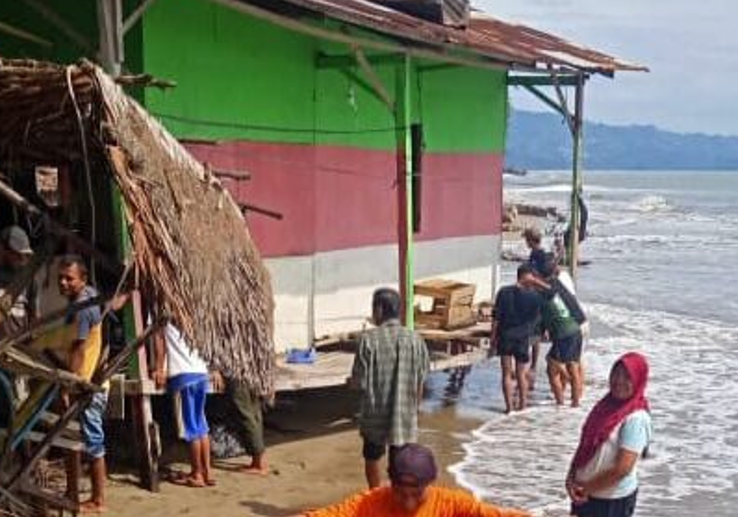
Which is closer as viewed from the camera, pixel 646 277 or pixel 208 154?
pixel 208 154

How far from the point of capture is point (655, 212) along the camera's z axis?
62.7 metres

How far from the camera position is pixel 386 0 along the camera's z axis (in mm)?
11437

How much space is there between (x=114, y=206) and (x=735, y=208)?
6459 cm

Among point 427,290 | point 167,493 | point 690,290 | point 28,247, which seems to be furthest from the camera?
point 690,290

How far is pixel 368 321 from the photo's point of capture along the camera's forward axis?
11.6 meters

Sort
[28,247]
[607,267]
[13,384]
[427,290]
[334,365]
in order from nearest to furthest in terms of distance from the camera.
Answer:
[13,384] → [28,247] → [334,365] → [427,290] → [607,267]

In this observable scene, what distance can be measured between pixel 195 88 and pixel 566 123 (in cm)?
630

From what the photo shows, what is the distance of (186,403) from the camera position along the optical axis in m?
8.63

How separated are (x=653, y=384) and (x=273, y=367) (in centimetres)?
1082

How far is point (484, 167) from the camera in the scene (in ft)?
47.8

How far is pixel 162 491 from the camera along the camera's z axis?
858 centimetres

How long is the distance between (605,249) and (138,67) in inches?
1239

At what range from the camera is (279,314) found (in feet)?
34.5

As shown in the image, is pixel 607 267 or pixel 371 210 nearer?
pixel 371 210

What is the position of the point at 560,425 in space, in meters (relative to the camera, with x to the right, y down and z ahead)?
(2.14, 1.86, 12.29)

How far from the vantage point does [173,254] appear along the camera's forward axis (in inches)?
166

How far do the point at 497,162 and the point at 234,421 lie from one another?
22.1ft

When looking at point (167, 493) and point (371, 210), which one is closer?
point (167, 493)

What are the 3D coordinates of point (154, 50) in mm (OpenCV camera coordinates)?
(-1686, -1634, 8887)

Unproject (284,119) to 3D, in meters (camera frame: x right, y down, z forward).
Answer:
(-0.79, -1.31, 10.59)

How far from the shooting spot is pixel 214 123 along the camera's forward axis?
31.6 feet

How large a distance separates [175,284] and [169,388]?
450 centimetres
